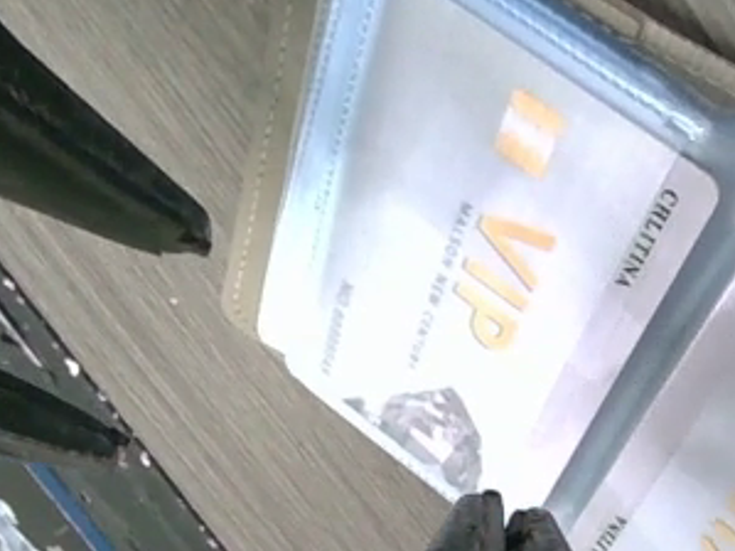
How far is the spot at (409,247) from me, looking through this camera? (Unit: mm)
171 millimeters
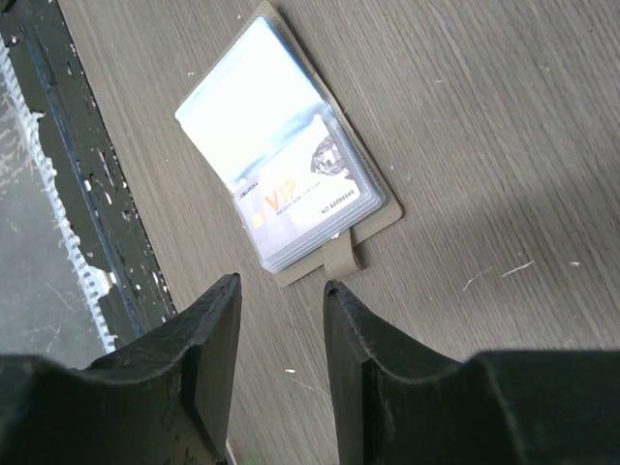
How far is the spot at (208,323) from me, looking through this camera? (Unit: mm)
100 millimeters
